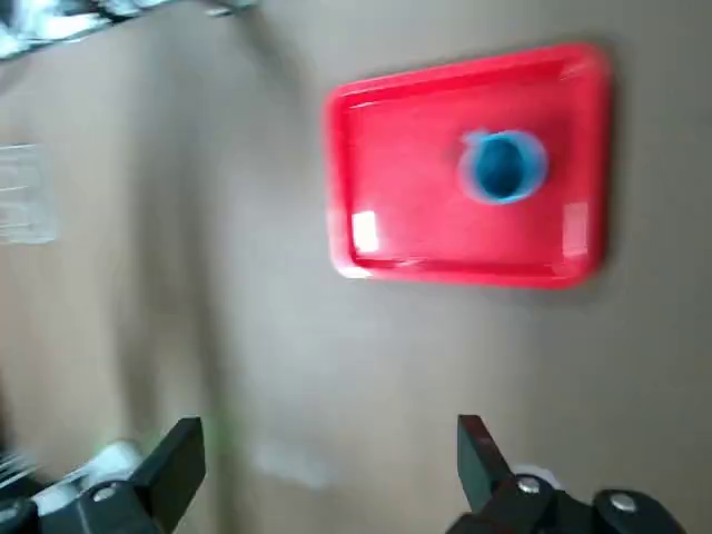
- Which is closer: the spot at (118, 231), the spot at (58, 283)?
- The spot at (118, 231)
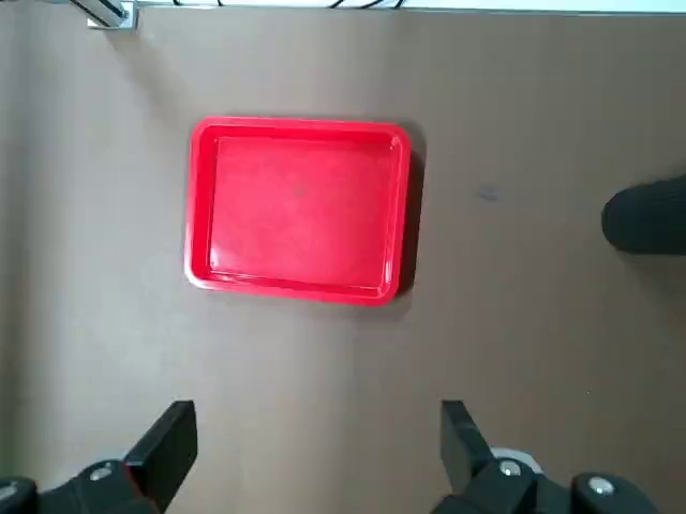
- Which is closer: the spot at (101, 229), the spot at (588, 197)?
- The spot at (588, 197)
